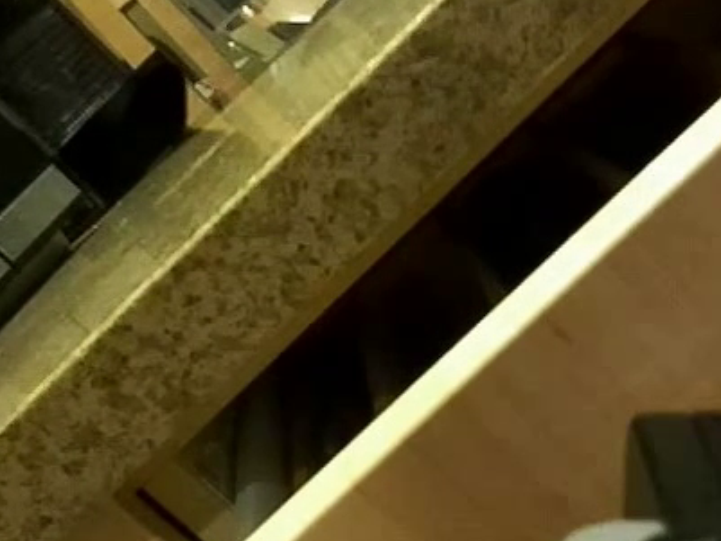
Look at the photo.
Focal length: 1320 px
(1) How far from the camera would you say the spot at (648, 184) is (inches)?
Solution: 10.4
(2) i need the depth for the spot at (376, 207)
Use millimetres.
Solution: 402
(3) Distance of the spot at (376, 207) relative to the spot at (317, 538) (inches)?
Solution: 6.1
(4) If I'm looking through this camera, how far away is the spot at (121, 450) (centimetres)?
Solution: 41.2
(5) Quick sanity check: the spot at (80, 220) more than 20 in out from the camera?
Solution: Yes
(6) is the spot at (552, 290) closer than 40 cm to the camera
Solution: Yes
